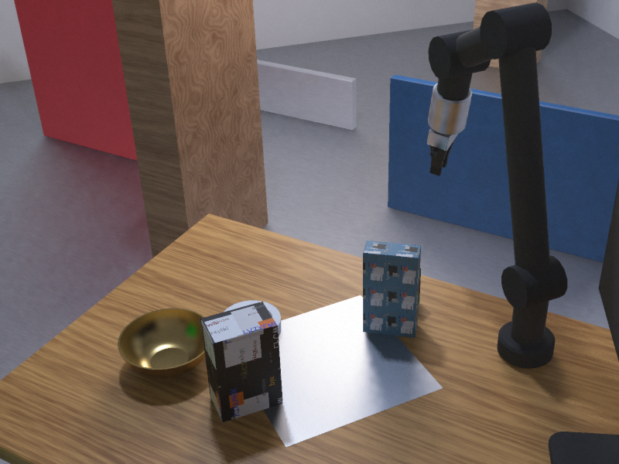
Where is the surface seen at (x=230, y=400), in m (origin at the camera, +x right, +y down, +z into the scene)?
(-0.118, 0.250, 1.278)

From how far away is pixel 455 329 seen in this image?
1.462 m

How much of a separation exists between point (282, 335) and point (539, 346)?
16.64 inches

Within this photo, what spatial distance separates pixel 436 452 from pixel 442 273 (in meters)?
1.679

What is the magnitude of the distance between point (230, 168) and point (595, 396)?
5.752 ft

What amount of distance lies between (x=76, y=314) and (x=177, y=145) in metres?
0.658

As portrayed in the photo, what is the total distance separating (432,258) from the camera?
295.6 centimetres

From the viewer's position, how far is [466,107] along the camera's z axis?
1.406 metres

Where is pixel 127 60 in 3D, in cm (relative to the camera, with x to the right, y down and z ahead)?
(-53.1, -49.9, 250.3)

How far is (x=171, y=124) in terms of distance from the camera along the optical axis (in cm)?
253.9

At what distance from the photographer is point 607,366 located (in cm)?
137.2

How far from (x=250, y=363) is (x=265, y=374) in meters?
0.038

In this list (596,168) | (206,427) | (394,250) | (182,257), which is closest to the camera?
(206,427)

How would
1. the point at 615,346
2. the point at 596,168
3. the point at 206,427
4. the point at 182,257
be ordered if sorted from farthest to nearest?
1. the point at 596,168
2. the point at 182,257
3. the point at 206,427
4. the point at 615,346

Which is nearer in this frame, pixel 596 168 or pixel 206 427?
pixel 206 427

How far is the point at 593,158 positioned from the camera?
2.733 metres

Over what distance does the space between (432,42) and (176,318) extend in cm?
61.9

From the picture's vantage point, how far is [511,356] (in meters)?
1.371

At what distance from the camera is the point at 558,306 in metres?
2.711

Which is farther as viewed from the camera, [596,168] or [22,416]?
[596,168]

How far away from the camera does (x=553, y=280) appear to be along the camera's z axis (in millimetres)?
1305

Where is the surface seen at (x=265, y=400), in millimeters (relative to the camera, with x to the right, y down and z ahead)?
(-68, 257, 1307)
